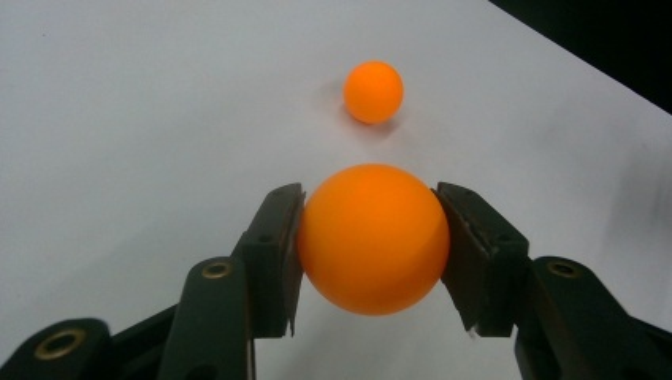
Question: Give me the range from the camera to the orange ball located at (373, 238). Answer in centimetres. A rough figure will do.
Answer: 7 cm

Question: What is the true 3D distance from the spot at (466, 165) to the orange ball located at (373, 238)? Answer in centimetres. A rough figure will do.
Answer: 20 cm

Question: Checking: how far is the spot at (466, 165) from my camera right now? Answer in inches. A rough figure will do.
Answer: 10 in

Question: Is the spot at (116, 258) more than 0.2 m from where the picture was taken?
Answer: No

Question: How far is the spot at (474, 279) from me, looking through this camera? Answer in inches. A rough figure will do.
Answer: 3 in

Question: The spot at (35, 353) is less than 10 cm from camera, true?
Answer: Yes

